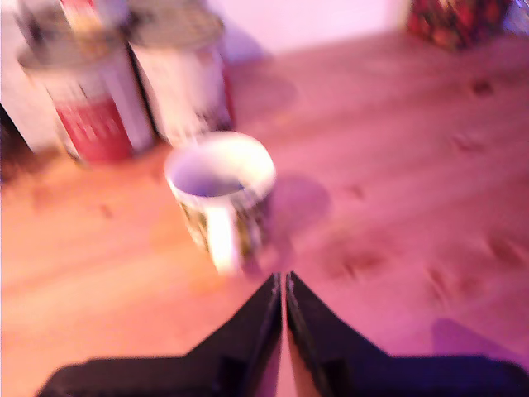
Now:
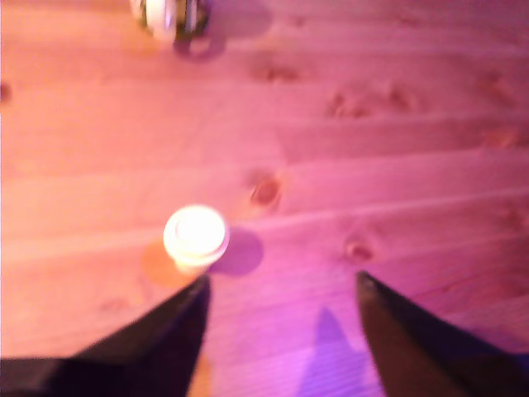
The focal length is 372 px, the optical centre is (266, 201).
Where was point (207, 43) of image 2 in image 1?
[273, 252]
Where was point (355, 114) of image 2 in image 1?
[462, 288]
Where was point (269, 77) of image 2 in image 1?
[348, 269]
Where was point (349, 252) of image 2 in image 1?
out of view
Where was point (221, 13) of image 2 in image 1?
[278, 210]
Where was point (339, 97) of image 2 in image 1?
[435, 273]
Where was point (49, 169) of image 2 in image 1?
out of view
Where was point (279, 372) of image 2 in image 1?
out of view
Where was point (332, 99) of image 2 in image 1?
[429, 278]
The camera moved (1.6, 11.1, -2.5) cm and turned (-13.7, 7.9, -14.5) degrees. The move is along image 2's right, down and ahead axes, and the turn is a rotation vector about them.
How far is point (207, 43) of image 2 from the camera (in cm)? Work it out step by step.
In image 1: (273, 252)
Lens distortion: small
With the camera's turn undone = (273, 252) rotated by (13.7, -7.9, 14.5) degrees = (220, 157)
Shift in y = 157 − 43 = 114 px
Pixels from centre = 157 − 201 = -44 px
Depth = (focal length × move down − pixels from centre × move ahead) / shift = (372 × 11.1 − (-44) × (-2.5)) / 114 = (4129.2 − 110) / 114 = 4019.2 / 114 = 35.3 cm
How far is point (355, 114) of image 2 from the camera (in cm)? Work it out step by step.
In image 1: (462, 288)
Lens distortion: small
With the camera's turn undone = (462, 288) rotated by (13.7, -7.9, 14.5) degrees = (381, 232)
Shift in y = 232 − 114 = 118 px
Pixels from centre = 232 − 201 = 31 px
Depth = (focal length × move down − pixels from centre × move ahead) / shift = (372 × 11.1 − 31 × (-2.5)) / 118 = (4129.2 − (-77.5)) / 118 = 4206.7 / 118 = 35.6 cm
